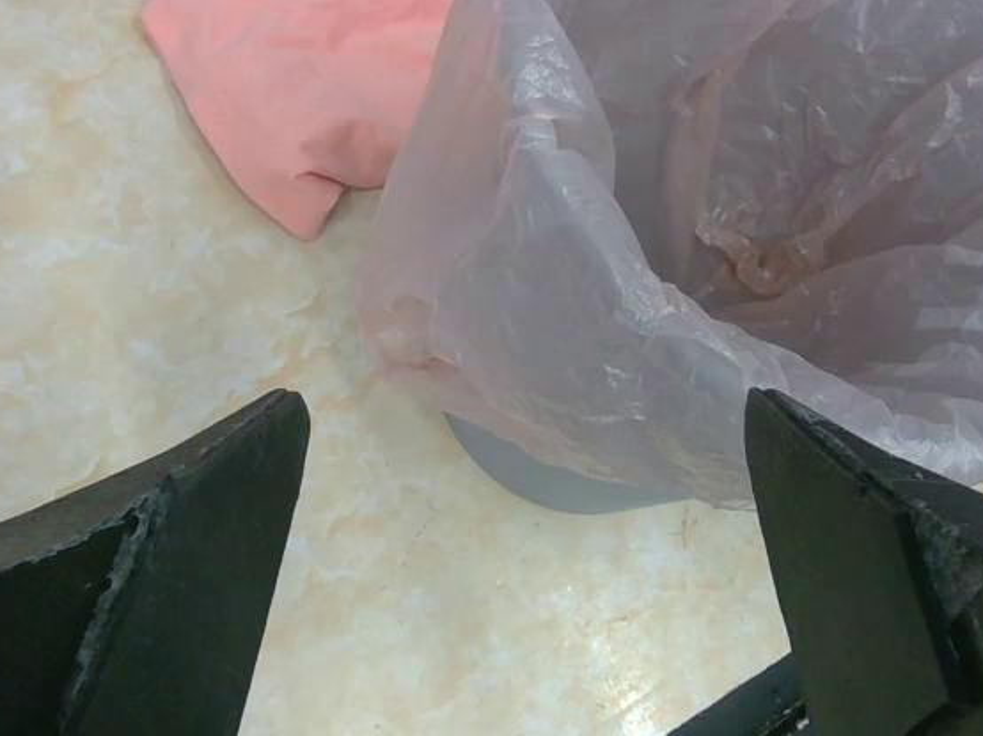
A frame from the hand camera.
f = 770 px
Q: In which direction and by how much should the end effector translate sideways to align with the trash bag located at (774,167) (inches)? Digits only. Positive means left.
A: -5.3
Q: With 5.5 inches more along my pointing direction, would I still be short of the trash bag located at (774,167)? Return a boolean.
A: true
